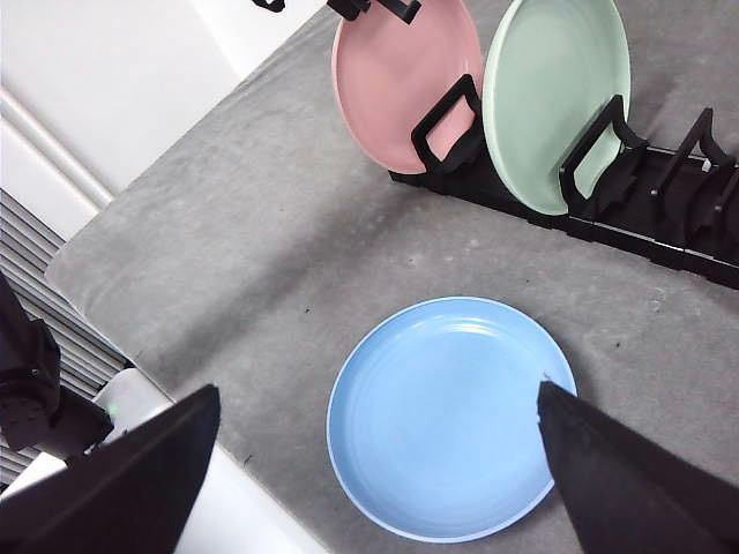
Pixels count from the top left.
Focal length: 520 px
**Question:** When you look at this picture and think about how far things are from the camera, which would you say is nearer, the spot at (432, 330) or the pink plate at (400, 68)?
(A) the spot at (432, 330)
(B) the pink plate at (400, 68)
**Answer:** (A) the spot at (432, 330)

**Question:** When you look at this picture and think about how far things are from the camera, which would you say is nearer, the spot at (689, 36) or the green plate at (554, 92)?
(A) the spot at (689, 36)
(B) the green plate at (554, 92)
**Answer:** (B) the green plate at (554, 92)

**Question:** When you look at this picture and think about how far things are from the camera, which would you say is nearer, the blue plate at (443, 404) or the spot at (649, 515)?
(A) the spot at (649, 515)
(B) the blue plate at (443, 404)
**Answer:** (A) the spot at (649, 515)

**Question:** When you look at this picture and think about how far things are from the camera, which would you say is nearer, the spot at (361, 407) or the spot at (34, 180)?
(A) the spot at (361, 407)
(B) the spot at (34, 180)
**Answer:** (A) the spot at (361, 407)

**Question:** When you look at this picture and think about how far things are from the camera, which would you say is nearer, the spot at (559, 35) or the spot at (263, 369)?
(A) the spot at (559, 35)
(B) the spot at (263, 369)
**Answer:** (A) the spot at (559, 35)

